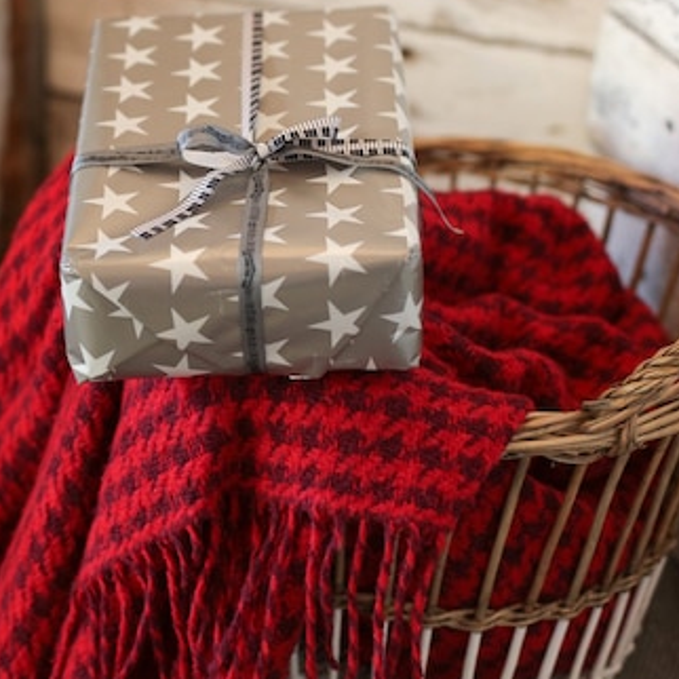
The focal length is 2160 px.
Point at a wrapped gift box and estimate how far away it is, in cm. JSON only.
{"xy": [256, 218], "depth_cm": 117.8}
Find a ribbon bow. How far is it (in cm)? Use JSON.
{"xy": [275, 150], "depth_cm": 121.6}
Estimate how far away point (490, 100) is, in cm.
162.4
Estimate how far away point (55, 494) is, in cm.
130.0
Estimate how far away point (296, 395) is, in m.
1.207
